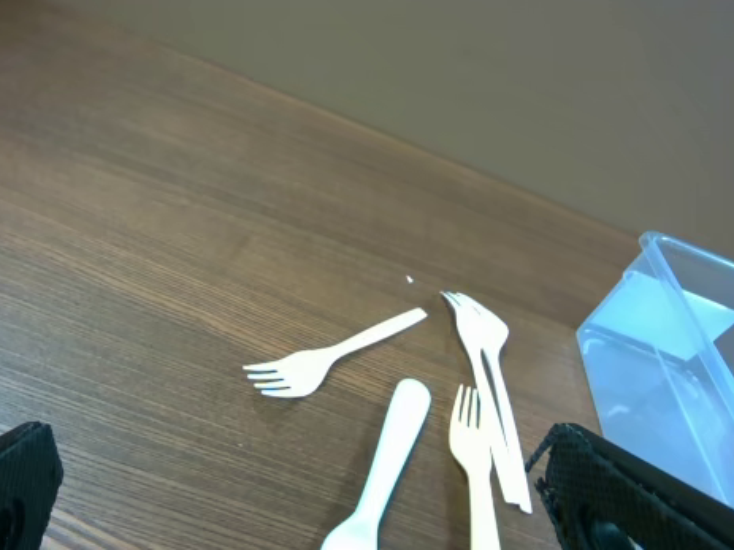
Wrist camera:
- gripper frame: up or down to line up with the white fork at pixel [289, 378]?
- down
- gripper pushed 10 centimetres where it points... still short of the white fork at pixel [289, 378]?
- yes
